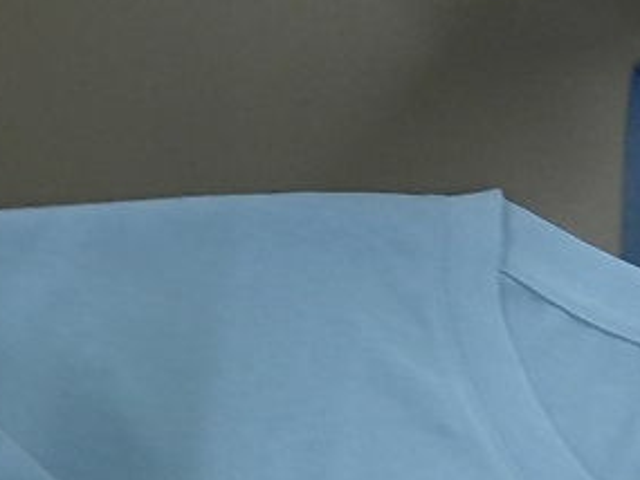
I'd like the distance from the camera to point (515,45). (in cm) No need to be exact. 33 centimetres.
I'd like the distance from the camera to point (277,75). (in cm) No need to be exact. 30 centimetres.
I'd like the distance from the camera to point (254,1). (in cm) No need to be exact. 32 centimetres.
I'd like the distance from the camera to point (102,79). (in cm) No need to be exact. 29 centimetres.
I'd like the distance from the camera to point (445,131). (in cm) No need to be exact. 31 centimetres.
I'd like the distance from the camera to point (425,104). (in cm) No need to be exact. 31 centimetres.
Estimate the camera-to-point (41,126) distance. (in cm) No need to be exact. 28 centimetres.
